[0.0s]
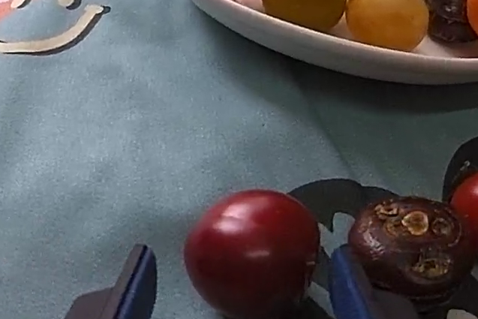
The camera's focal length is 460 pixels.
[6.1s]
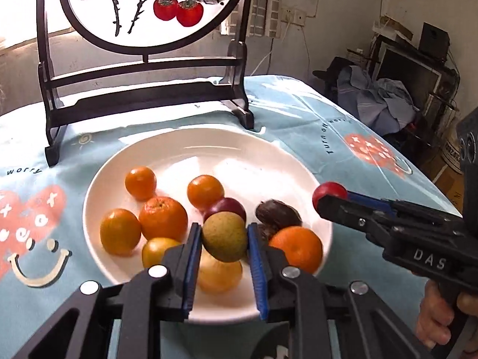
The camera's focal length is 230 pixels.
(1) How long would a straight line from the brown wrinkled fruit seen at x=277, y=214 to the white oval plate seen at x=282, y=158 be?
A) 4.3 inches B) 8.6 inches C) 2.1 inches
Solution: A)
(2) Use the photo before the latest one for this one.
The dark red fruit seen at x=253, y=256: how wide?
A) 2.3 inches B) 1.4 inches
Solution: B)
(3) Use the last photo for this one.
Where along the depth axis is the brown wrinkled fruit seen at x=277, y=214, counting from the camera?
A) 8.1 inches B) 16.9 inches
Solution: A)
